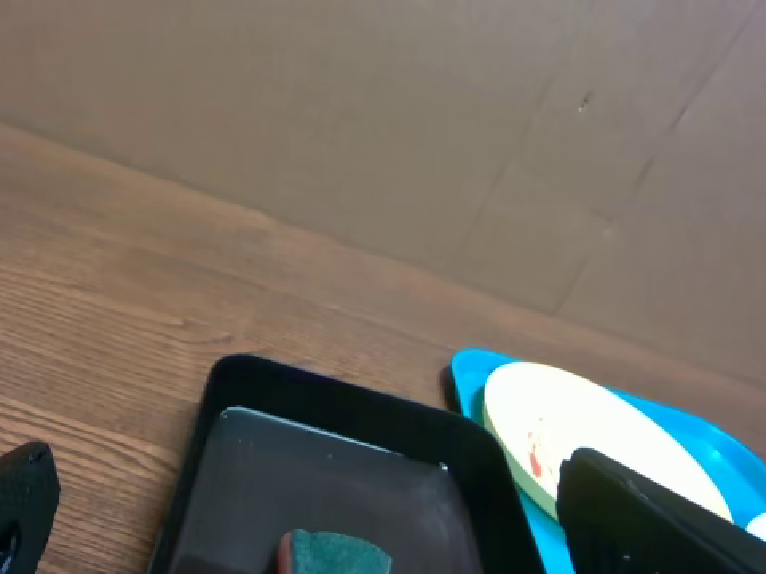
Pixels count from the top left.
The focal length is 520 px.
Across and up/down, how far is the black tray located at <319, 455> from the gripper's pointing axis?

0.7 centimeters to the right, then 16.5 centimeters down

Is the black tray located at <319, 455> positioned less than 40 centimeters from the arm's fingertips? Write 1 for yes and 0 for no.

1

